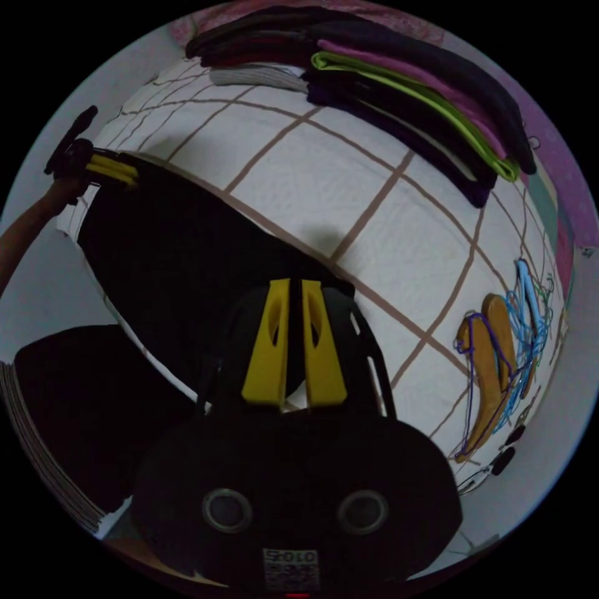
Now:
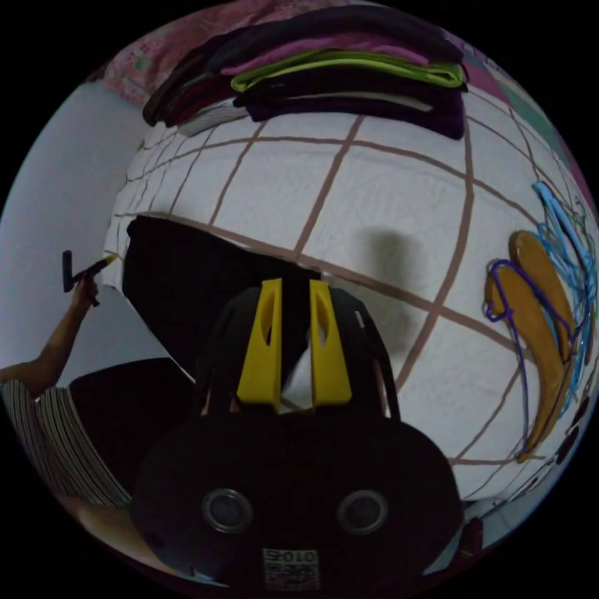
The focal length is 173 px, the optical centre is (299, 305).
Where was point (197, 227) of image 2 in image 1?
[207, 189]
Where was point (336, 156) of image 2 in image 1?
[386, 182]
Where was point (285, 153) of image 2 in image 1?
[337, 152]
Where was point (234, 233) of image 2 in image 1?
[261, 214]
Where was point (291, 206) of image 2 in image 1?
[334, 211]
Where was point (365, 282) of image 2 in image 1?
[384, 306]
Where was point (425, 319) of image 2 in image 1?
[417, 343]
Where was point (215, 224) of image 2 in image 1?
[234, 194]
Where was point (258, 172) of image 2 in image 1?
[303, 157]
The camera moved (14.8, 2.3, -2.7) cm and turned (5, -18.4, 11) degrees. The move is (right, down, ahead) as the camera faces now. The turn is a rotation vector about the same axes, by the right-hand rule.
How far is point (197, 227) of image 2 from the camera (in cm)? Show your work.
Same point in image 1: (207, 189)
Lens distortion: too large to triangulate
Estimated depth ≈ 41.6 cm
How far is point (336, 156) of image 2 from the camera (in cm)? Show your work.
Same point in image 1: (386, 182)
Lens distortion: too large to triangulate
Estimated depth ≈ 27.8 cm
